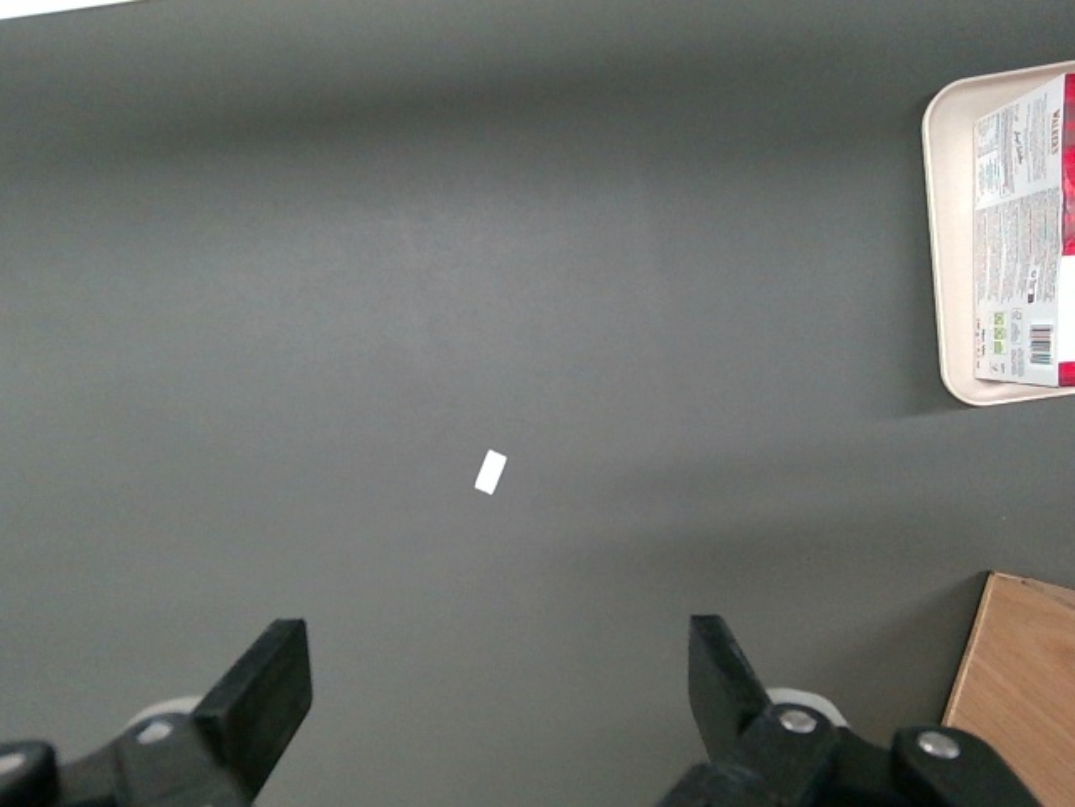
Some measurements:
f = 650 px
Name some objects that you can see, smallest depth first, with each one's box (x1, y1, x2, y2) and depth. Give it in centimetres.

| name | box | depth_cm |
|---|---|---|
| white red box | [973, 74, 1075, 387] | 47.1 |
| white tray | [922, 62, 1075, 407] | 52.4 |
| small white rectangle | [475, 451, 507, 494] | 58.1 |

